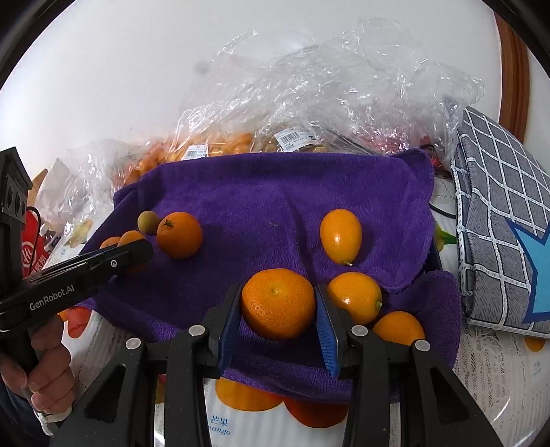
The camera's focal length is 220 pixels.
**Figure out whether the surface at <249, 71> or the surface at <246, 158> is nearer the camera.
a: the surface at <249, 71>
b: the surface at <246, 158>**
b

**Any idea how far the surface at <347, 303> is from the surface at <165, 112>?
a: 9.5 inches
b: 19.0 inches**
b

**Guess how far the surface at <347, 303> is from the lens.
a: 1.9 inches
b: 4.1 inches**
b

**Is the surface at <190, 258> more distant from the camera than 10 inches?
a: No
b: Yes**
a

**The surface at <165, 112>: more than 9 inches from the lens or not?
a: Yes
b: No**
a

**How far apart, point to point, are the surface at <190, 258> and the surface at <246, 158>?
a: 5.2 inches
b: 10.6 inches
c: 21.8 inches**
a

